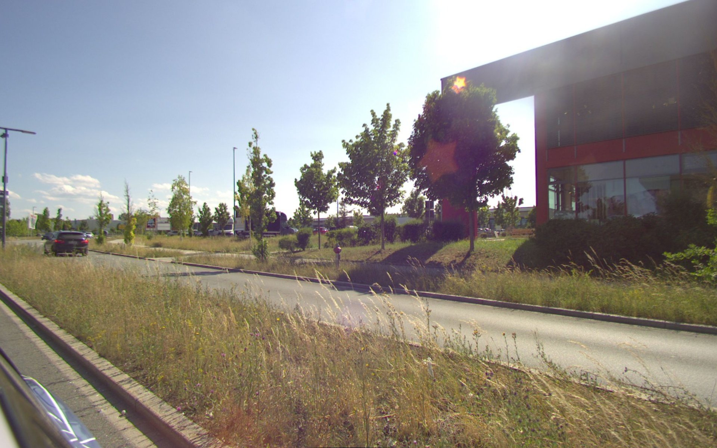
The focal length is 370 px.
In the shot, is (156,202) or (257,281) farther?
(156,202)

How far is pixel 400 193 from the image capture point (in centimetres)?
2205

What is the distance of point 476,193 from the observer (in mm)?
16948

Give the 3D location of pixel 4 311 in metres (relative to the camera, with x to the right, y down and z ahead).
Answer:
(-6.54, 1.62, 6.99)

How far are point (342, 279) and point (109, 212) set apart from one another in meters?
34.6

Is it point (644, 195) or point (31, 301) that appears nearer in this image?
point (31, 301)

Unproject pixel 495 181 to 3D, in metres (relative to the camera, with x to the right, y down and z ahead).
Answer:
(5.98, -1.67, 15.63)

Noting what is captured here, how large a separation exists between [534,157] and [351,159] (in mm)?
11096

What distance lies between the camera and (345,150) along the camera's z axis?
21469 millimetres

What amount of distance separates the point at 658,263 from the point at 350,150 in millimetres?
14616

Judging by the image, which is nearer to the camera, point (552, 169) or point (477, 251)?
point (477, 251)

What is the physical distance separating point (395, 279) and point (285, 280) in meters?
3.95

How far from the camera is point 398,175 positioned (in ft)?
65.3

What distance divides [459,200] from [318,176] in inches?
371

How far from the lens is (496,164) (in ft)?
54.7

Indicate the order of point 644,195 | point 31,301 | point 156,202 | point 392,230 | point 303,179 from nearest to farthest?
1. point 31,301
2. point 644,195
3. point 303,179
4. point 392,230
5. point 156,202

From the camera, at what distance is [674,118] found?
709 inches

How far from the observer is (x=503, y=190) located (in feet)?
51.8

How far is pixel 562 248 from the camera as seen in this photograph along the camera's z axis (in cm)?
1349

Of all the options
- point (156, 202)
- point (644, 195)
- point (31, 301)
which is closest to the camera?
point (31, 301)

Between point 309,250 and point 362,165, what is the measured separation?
8782 millimetres

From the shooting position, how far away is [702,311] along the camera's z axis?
6339mm

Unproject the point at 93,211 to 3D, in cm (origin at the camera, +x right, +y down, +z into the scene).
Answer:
(-2515, -109, 3613)
